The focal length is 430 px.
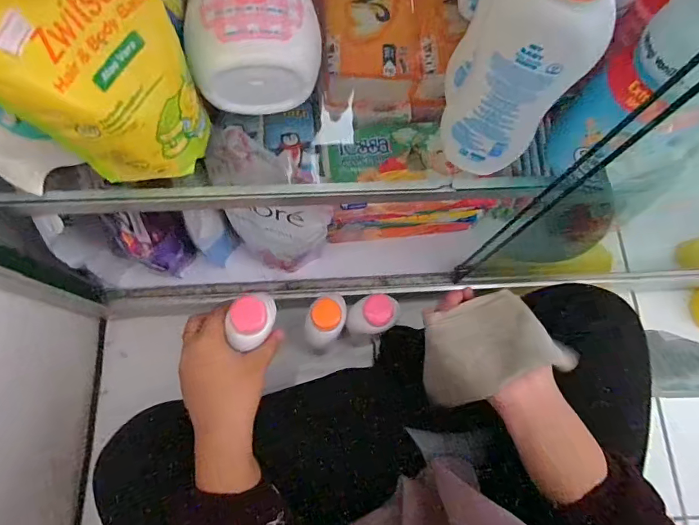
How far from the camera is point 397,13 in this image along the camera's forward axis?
1.421 feet

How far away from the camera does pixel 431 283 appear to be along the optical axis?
551 mm

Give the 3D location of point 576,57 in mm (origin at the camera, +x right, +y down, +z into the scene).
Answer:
(123, -111, 236)

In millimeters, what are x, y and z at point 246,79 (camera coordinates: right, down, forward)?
(-77, -135, 322)

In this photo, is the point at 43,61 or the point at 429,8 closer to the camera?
the point at 43,61

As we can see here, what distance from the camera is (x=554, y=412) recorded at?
1.194 feet

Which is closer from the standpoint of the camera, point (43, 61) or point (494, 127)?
point (43, 61)

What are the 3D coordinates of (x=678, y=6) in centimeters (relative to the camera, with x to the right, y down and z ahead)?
(17.4, -13.5, 23.0)

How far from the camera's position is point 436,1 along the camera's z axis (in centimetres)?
45.3

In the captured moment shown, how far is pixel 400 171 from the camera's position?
0.47 metres

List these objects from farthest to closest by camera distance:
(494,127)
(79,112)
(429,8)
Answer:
1. (429,8)
2. (494,127)
3. (79,112)

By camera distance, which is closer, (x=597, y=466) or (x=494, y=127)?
(x=494, y=127)

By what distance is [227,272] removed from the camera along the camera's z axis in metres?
0.55

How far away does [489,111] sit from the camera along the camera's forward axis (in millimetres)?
288

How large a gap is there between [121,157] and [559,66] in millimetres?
275

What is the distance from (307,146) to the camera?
466 mm

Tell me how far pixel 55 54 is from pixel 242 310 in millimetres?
233

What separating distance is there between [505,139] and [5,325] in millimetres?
510

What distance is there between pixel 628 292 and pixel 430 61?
0.48m

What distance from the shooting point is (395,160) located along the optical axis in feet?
1.56

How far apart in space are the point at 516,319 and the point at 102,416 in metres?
0.53

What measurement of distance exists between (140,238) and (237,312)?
5.28 inches

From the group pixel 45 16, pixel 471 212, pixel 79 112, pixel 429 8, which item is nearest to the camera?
pixel 45 16
